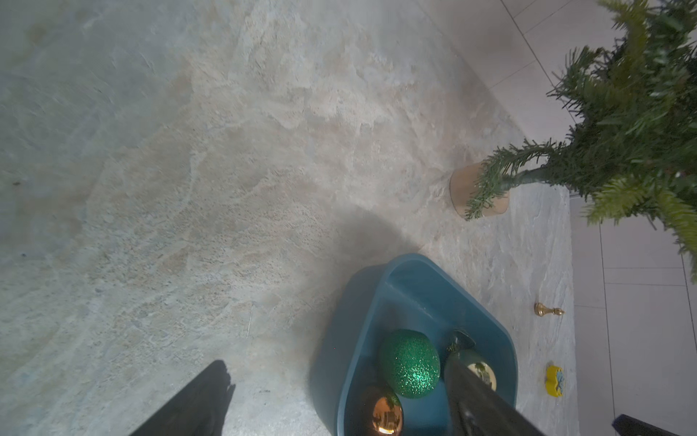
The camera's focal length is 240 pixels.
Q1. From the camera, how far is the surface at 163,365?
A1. Around 162 millimetres

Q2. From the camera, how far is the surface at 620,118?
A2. Around 206 millimetres

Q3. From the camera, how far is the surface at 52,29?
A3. Around 150 millimetres

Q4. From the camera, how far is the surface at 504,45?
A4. Around 437 millimetres

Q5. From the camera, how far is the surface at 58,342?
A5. Around 137 millimetres

